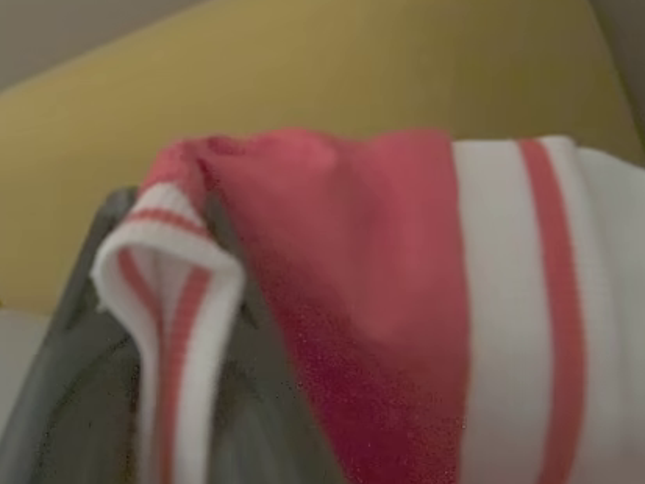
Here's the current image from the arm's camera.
| lens-to-surface at 28,44 distance | 1.49 m |
| the surface at 481,7 range from camera | 0.67 m |
| the surface at 22,233 camera range | 1.21 m |
| the surface at 356,105 depth from viewpoint | 0.66 m |
| the surface at 80,199 compared to the surface at 8,217, nearer | the surface at 80,199 |
| 3D distance between the surface at 356,105 and the surface at 106,33 | 0.83 m |
| estimated depth of the surface at 106,33 | 1.32 m |
